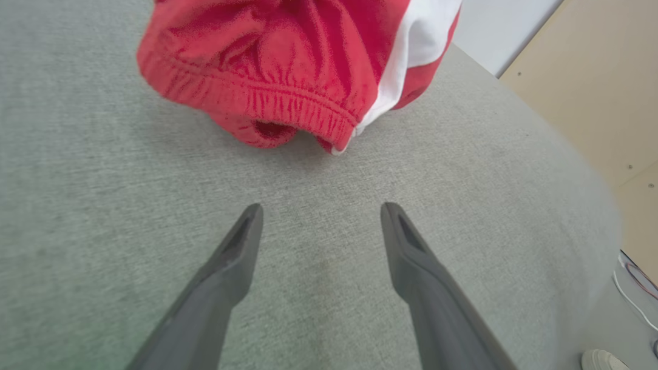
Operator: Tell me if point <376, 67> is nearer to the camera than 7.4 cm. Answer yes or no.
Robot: no
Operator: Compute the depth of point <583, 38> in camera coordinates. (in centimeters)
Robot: approximately 99.9 cm
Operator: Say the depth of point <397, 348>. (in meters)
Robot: approximately 0.128 m
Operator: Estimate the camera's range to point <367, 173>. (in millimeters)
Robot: approximately 179 mm
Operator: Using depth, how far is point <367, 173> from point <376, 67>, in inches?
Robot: approximately 2.4 in
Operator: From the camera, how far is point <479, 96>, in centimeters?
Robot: approximately 37.3 cm
